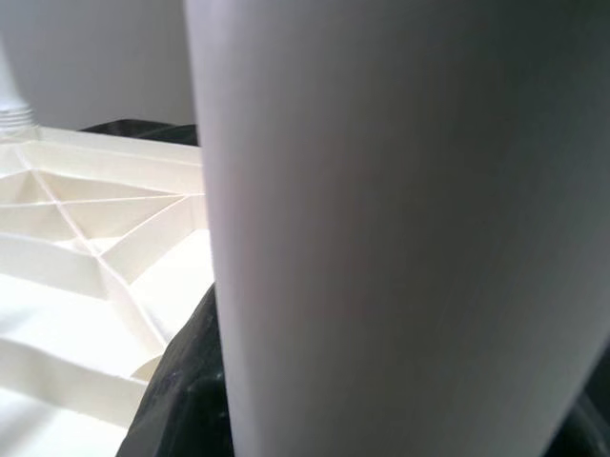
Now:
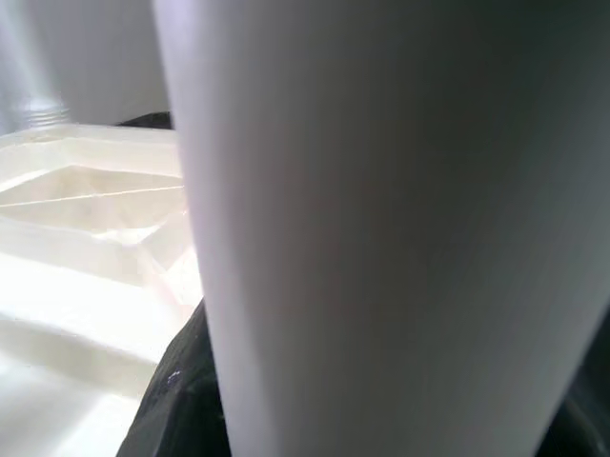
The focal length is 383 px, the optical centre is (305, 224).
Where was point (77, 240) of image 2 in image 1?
[36, 249]
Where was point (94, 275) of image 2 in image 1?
[52, 286]
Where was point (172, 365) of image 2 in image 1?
on the gripper
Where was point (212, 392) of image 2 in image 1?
on the gripper
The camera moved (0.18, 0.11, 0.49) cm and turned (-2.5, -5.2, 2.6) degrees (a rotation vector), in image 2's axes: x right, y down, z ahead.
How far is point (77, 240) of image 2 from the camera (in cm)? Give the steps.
In image 1: (36, 249)
Lens distortion: small
Without the rotation = (36, 249) rotated by (2.5, 5.2, -2.6) degrees = (86, 242)
Shift in x = 86 - 77 = 9 px, too small to triangulate
Depth by eye ≈ 21.9 cm
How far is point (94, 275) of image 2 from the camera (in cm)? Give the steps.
In image 1: (52, 286)
Lens distortion: small
Without the rotation = (52, 286) rotated by (2.5, 5.2, -2.6) degrees = (103, 276)
Shift in x = 103 - 94 = 9 px, too small to triangulate
Depth by eye ≈ 21.3 cm
